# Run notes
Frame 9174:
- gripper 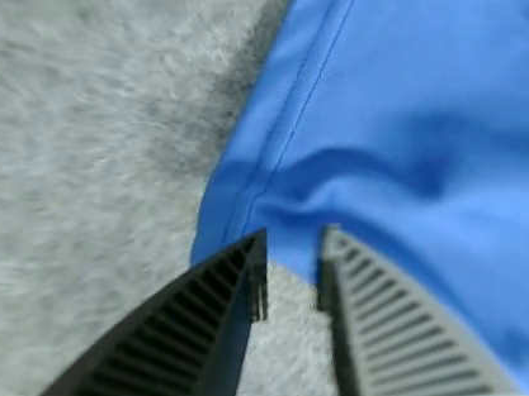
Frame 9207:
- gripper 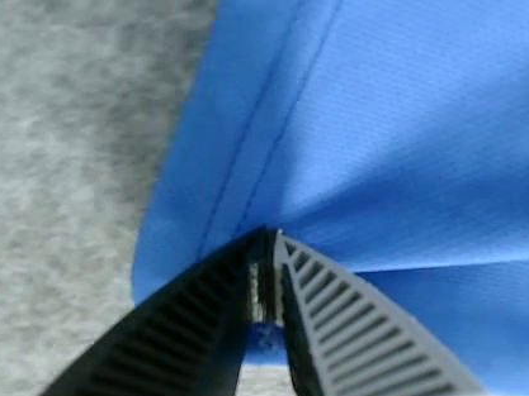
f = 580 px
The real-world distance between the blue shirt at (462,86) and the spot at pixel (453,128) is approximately 0.009 meters.
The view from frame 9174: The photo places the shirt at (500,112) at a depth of 0.195 meters.
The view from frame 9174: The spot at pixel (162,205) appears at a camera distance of 0.224 meters.
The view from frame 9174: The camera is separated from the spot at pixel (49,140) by 0.219 meters.
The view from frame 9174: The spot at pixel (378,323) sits 0.097 meters from the camera.
